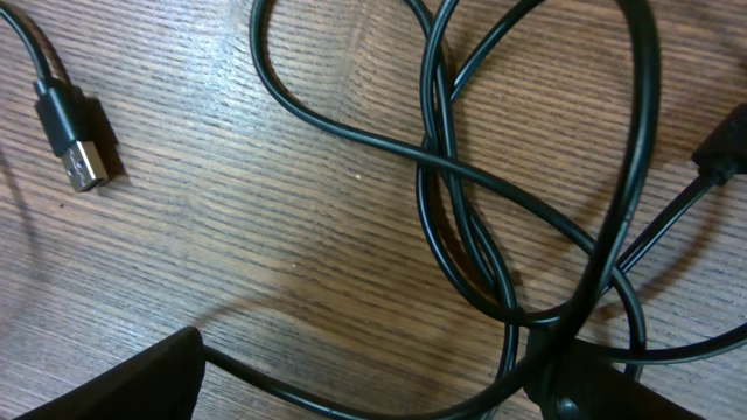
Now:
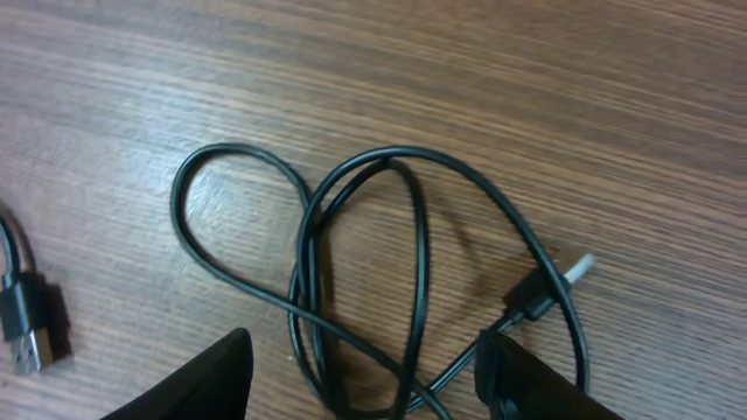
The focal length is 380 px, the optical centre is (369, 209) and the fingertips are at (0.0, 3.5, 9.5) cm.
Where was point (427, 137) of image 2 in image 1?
out of view
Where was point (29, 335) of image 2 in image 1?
[77, 146]
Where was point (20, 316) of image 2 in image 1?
[62, 125]
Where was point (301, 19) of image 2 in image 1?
out of view
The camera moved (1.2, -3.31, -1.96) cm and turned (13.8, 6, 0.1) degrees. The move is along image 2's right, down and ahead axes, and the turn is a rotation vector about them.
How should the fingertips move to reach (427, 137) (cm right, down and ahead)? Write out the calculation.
Match in image 1: out of view, so can't triangulate
Depth by eye: about 13.7 cm
Right of the camera = (x - centre x) * depth / focal length = (427 - 369) * 13.7 / 380 = 2.1 cm
Down from the camera = (y - centre y) * depth / focal length = (137 - 209) * 13.7 / 380 = -2.6 cm
Offset = (right, down, depth) - fingertips = (2.1, -2.6, 13.7) - (0.0, 3.5, 9.5) = (2.1, -6.1, 4.2) cm
Would closing now pinch that exact spot? no
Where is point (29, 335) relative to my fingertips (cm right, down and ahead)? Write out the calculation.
Match in image 1: (77, 146)
Lens distortion: small
Corrected for the turn = (77, 146) rotated by (-13.8, -6, -0.1) degrees = (12, 237)
Parallax in y = 237 - 335 = -98 px
Pixels from centre = 237 - 209 = 28 px
Depth = (focal length * move down - pixels from centre * move ahead) / parallax = (380 * (-3.31) - 28 * (-1.96)) / (-98) = (-1257.8 - (-54.88)) / (-98) = -1202.92 / (-98) = 12.3 cm
Right of the camera = (x - centre x) * depth / focal length = (29 - 369) * 12.3 / 380 = -11.0 cm
Down from the camera = (y - centre y) * depth / focal length = (335 - 209) * 12.3 / 380 = 4.1 cm
Offset = (right, down, depth) - fingertips = (-11.0, 4.1, 12.3) - (0.0, 3.5, 9.5) = (-11.0, 0.6, 2.8) cm
Would closing now pinch that exact spot? no
